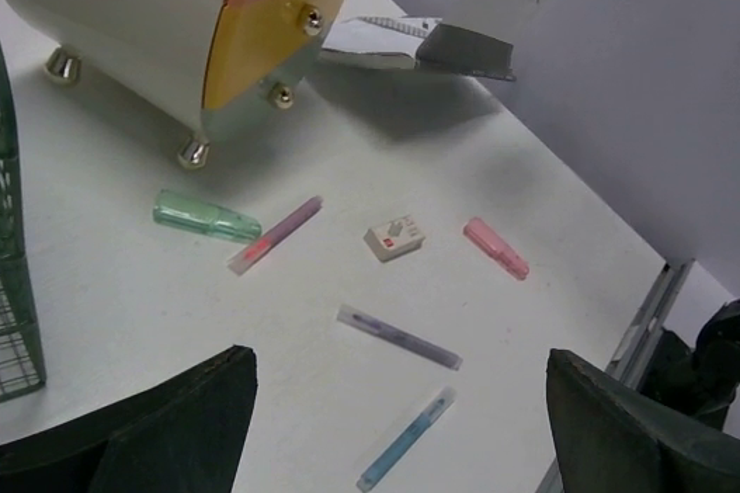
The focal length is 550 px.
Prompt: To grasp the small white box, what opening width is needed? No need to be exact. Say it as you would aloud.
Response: Three centimetres

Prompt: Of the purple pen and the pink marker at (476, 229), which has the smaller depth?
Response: The purple pen

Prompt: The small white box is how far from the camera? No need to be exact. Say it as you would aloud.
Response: Fifty-three centimetres

